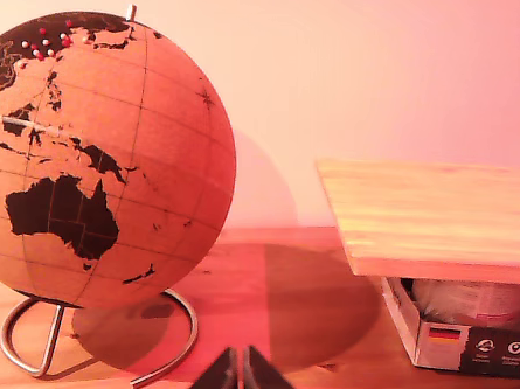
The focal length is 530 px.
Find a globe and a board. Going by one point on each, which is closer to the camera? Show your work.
Globe: at (85, 160), depth ≈ 34.7 cm
Board: at (452, 217), depth ≈ 48.5 cm
Comparison: 34.7 < 48.5
Closer: globe
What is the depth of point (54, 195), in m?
0.354
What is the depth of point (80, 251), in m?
0.373
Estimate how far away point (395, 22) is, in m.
0.680
